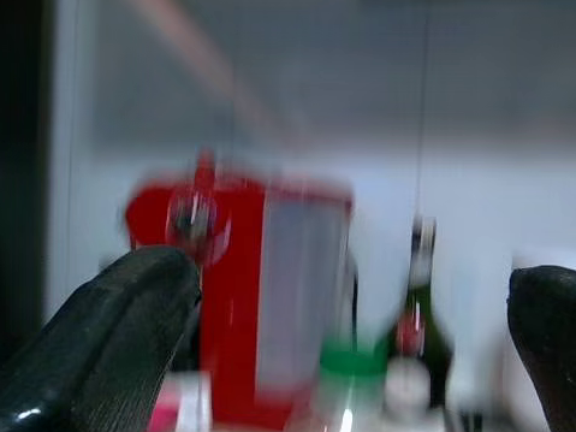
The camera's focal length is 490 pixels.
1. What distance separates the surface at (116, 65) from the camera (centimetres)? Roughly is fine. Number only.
84
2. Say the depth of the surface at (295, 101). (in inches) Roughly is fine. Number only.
30
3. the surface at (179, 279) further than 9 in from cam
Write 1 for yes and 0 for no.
0
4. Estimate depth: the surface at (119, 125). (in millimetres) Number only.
828
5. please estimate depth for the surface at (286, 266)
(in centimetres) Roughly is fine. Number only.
51
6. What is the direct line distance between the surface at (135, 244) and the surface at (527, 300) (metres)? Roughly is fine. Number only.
0.51
